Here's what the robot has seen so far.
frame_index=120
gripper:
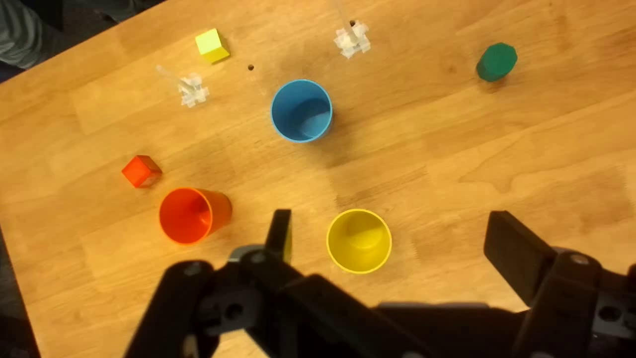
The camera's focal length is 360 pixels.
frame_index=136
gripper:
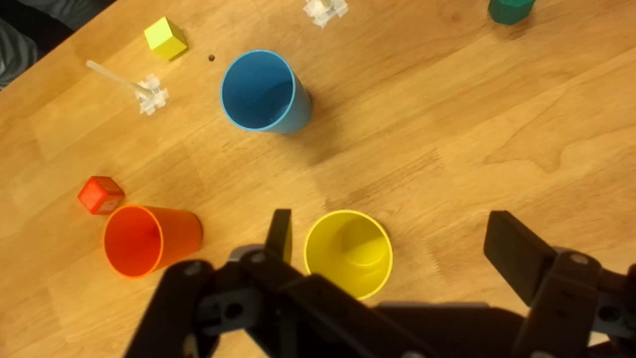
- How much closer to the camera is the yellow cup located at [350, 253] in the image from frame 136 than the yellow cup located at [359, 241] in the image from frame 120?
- 0.121 m
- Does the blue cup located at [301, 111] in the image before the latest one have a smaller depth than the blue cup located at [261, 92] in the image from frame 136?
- No
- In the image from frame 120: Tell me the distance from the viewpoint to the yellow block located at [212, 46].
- Approx. 0.519 m
